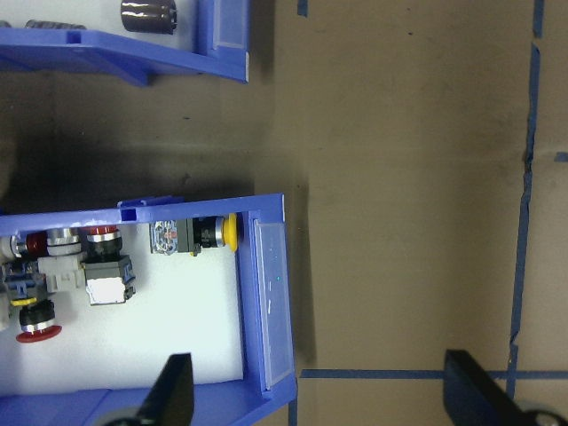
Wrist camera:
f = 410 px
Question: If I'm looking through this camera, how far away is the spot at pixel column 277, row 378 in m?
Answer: 0.354

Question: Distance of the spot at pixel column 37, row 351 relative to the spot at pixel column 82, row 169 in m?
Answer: 0.181

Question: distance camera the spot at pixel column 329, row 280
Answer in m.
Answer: 0.422

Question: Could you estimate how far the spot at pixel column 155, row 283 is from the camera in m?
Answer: 0.391

